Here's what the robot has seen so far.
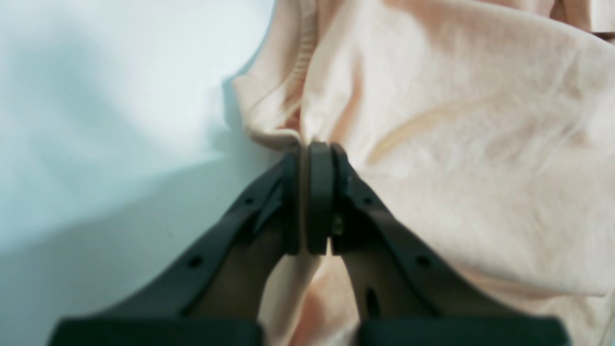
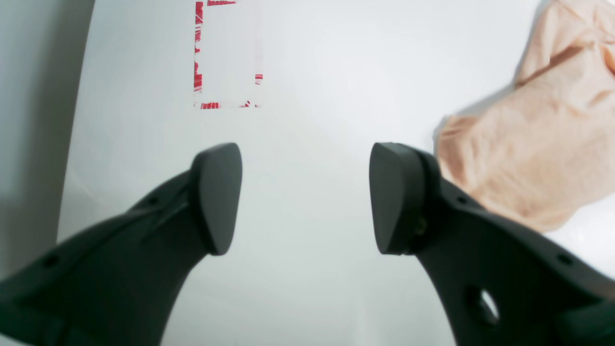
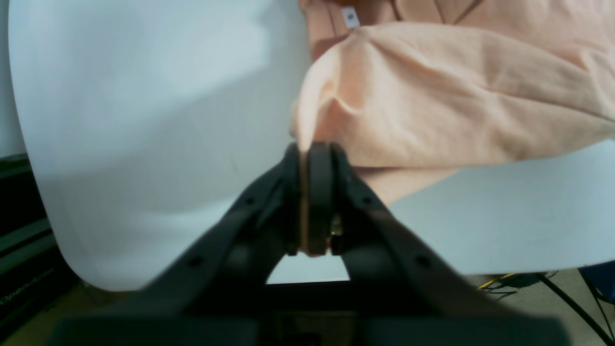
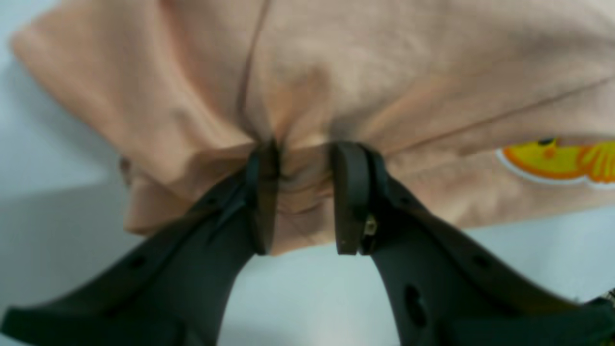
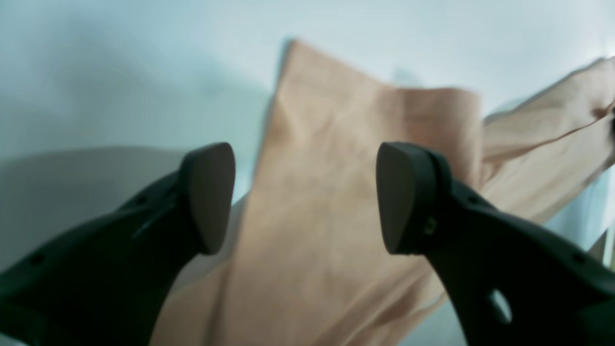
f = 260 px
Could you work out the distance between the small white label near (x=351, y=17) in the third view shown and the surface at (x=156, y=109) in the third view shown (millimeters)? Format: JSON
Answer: {"estimate_mm": 161}
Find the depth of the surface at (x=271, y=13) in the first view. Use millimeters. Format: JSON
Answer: {"estimate_mm": 134}
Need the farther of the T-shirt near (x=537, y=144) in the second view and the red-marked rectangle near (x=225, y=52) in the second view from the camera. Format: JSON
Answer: {"estimate": "red-marked rectangle"}
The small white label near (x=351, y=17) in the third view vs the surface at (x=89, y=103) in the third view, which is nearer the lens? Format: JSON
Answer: {"estimate": "small white label near (x=351, y=17) in the third view"}
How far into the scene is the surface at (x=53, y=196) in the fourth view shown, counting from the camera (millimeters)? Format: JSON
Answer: {"estimate_mm": 139}
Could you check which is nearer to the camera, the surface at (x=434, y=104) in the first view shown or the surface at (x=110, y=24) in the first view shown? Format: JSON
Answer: {"estimate": "surface at (x=110, y=24) in the first view shown"}
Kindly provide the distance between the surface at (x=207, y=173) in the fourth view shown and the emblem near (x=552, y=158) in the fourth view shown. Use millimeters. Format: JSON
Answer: {"estimate_mm": 160}
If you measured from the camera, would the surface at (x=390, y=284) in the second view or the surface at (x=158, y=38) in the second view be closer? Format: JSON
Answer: {"estimate": "surface at (x=390, y=284) in the second view"}
